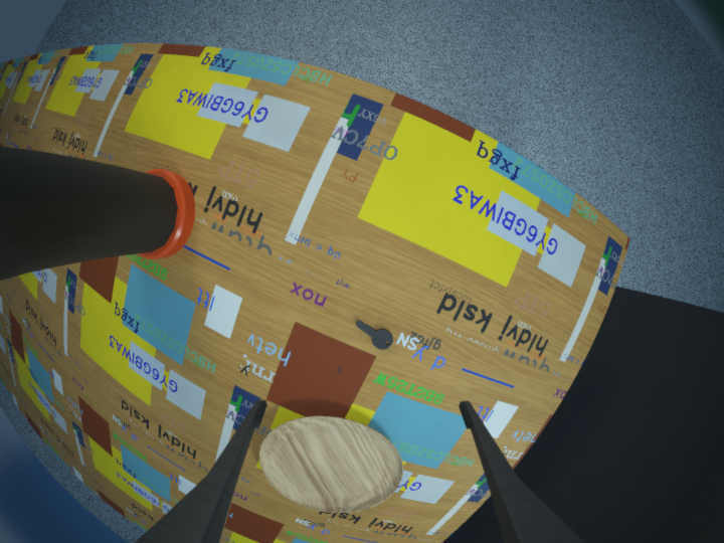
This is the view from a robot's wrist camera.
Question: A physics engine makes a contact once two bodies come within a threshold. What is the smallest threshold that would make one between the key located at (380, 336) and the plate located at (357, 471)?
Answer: 0.077 m

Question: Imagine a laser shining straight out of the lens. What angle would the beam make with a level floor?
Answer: 84°

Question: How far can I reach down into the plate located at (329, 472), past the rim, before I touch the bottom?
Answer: 0.010 m

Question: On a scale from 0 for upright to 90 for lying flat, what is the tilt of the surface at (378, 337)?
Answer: 89°

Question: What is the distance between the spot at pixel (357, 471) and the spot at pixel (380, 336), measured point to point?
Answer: 0.166 m

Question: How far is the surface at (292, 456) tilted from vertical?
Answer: 90°

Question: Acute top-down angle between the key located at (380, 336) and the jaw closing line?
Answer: 35°

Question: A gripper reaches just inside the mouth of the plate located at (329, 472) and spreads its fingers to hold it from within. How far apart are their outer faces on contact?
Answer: 0.155 m

